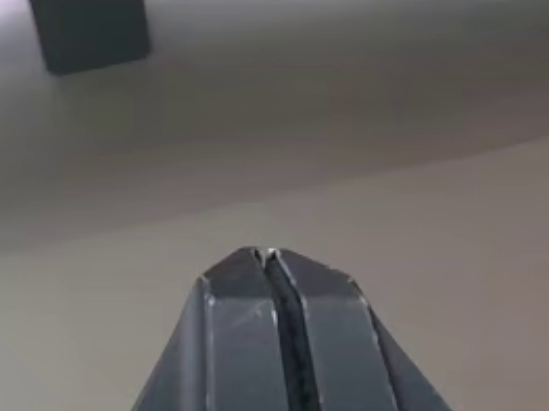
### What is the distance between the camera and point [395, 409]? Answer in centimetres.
about 6.9 cm

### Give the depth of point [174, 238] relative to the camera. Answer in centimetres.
about 22.0 cm

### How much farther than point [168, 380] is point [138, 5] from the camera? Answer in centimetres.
about 22.9 cm

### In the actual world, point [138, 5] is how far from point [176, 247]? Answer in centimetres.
about 12.4 cm

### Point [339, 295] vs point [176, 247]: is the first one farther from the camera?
nope

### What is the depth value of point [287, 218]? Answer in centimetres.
about 22.4 cm

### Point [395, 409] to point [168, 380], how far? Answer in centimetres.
about 2.1 cm

